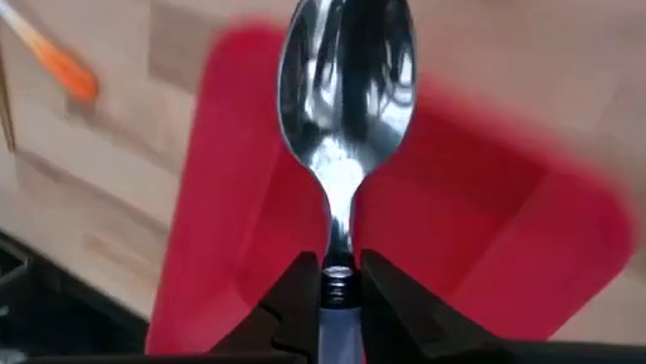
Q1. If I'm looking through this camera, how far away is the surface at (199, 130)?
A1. 8.8 inches.

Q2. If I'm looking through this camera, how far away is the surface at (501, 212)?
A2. 7.0 inches.

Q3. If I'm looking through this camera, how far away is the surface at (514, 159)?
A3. 6.7 inches.

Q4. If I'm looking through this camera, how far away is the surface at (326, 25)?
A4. 4.1 inches.

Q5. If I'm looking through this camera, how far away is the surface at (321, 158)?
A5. 4.2 inches.

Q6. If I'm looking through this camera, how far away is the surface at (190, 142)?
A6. 9.0 inches.

